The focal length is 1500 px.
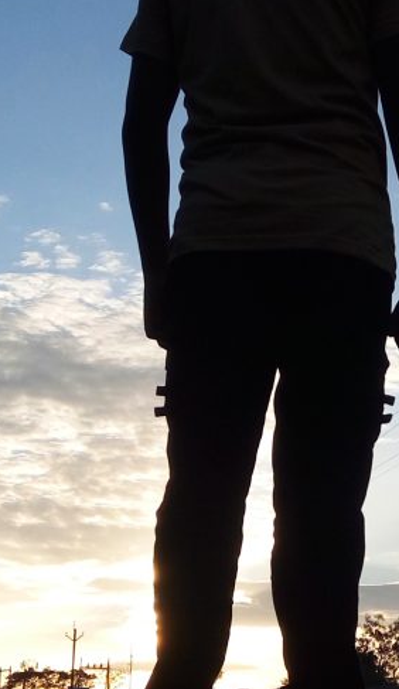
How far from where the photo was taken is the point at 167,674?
327 cm

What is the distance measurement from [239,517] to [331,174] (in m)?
0.78

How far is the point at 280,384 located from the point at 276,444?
135 mm

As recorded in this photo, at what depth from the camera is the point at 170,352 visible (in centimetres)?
336

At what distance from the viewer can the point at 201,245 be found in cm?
328

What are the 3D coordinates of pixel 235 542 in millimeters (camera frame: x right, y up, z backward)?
(80, -434, -3295)

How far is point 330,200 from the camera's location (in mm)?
3228

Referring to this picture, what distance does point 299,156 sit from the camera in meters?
3.27

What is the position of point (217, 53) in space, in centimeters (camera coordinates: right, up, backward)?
(4, 67, -344)

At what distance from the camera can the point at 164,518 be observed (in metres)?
3.33

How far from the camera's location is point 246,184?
3.26 m

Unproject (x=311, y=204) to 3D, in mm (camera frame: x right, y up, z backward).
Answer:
(243, 303, -3219)

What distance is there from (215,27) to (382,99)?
0.42 meters

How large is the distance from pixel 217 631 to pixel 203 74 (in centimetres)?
127

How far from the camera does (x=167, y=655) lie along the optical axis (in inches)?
129

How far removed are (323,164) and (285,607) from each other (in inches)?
38.4

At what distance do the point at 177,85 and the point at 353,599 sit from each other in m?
1.31

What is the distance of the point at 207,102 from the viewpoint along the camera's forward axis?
343 centimetres
